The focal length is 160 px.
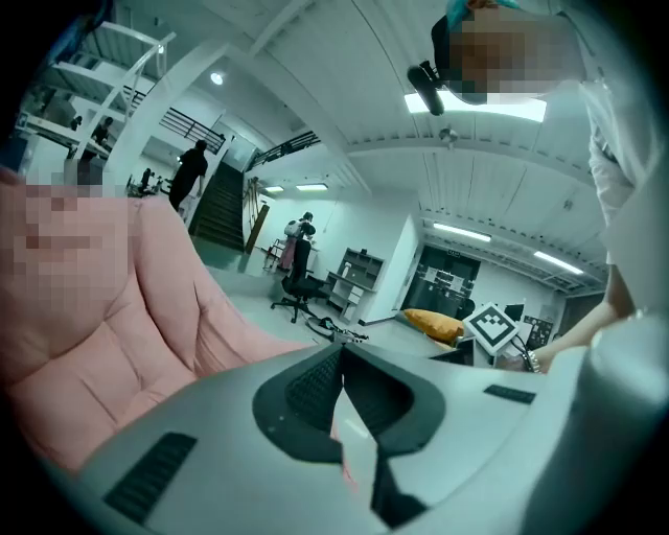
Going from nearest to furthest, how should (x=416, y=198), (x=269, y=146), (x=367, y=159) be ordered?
(x=367, y=159) < (x=416, y=198) < (x=269, y=146)

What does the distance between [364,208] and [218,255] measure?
302.2cm

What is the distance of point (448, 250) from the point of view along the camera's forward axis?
4.157 m

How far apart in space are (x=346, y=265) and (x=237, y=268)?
1909 mm

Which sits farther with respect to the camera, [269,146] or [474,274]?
[269,146]

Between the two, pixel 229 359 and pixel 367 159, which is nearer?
pixel 229 359

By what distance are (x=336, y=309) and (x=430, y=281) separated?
10.945 ft

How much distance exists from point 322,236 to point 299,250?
198.6 centimetres

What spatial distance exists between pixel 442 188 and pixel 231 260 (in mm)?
3834

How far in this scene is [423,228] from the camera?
401.1 cm

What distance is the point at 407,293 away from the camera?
4940mm

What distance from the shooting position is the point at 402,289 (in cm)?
470.2

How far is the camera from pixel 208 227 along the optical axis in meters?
2.926

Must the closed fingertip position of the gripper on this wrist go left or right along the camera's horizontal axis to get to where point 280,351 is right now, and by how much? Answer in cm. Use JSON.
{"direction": "left", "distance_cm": 16.9}

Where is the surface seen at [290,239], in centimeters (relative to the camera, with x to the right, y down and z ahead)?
(-106.6, -62.2, 340.1)

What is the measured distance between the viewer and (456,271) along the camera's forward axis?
13.876ft

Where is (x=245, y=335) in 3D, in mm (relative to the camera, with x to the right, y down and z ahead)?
(-244, 180, 362)

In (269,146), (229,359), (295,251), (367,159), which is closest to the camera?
(229,359)

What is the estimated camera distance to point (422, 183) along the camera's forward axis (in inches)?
99.33

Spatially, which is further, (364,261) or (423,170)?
(364,261)

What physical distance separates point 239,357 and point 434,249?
220.51 inches

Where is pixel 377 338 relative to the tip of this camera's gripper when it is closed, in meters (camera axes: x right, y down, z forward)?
(0.675, 1.157, 2.432)

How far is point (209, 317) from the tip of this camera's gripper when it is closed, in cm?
39.3

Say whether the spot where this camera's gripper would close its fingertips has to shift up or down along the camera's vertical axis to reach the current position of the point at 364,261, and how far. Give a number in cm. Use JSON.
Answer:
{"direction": "up", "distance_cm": 17.0}

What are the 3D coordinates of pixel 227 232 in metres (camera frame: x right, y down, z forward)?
(-2.694, -0.860, 3.346)

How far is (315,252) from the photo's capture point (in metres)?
3.597

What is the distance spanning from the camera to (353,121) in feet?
5.911
